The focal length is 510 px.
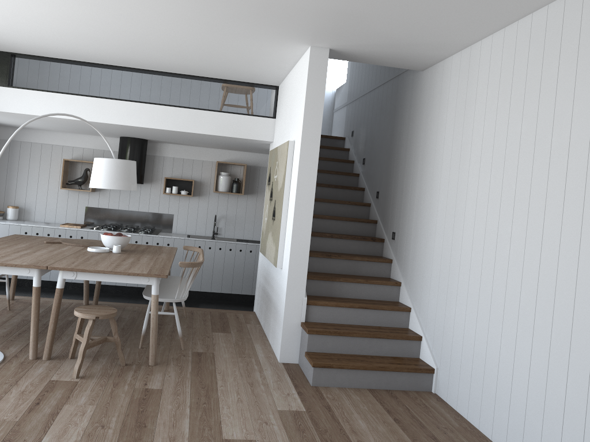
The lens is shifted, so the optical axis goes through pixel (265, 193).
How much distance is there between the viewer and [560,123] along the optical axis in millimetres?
3005

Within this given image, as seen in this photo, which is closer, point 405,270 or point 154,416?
point 154,416

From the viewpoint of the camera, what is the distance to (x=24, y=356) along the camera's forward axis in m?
4.08

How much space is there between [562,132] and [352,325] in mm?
2441

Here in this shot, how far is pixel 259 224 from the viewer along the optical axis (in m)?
8.20

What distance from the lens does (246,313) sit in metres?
6.31

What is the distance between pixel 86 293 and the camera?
5.94 m

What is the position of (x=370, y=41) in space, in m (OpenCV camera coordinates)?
(0.88, -1.28, 4.29)

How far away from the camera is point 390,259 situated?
207 inches

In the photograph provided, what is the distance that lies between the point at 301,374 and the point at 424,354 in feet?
3.53

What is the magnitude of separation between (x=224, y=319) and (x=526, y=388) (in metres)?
3.52

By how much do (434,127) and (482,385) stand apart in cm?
224

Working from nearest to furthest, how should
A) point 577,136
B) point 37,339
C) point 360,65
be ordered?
point 577,136, point 37,339, point 360,65

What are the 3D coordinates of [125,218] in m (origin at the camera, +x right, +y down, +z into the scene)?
(-2.18, 0.39, 7.92)

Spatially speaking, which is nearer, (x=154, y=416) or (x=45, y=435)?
(x=45, y=435)

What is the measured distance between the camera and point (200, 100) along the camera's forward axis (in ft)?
20.5

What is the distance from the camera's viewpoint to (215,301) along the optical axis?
7455 millimetres

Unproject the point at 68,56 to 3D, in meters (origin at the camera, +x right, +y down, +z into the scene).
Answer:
(-2.26, -1.57, 5.84)

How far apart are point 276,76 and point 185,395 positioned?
363 centimetres

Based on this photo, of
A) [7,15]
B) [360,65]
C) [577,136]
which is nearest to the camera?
[577,136]

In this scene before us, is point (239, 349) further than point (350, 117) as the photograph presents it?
No

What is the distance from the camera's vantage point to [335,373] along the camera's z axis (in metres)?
4.06

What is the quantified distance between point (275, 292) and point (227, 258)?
100 inches
